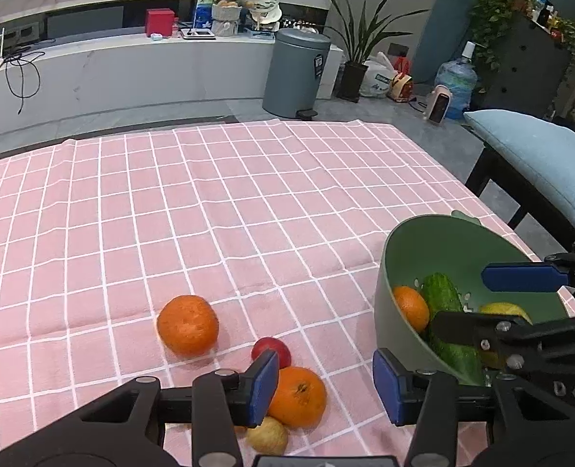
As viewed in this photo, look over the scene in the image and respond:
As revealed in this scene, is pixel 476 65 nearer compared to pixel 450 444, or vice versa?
pixel 450 444

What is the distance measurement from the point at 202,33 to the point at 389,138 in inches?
51.51

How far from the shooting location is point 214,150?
49.7cm

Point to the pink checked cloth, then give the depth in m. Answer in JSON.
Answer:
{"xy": [80, 238], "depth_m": 0.331}

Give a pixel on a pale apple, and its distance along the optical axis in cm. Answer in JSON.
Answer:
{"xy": [268, 436], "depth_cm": 20.4}

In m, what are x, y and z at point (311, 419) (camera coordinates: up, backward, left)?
(-0.123, -0.218, -0.014)

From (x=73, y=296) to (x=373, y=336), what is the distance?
0.888ft

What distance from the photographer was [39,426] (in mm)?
188

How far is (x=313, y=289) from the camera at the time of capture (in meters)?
0.332

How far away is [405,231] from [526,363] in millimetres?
201

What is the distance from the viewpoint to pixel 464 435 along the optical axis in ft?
0.776

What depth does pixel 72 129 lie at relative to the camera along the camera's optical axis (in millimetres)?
1308

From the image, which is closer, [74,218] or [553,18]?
[74,218]

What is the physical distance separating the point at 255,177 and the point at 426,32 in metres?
2.308

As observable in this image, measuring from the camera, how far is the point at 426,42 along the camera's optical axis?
2145 millimetres

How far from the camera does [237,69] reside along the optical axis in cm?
157.7

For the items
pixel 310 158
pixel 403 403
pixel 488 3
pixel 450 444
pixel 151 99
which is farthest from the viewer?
pixel 488 3

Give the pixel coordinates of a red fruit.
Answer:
[282,347]

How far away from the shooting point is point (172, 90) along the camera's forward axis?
151.3 centimetres

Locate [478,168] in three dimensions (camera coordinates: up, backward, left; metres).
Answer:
(0.160, -0.740, -0.433)
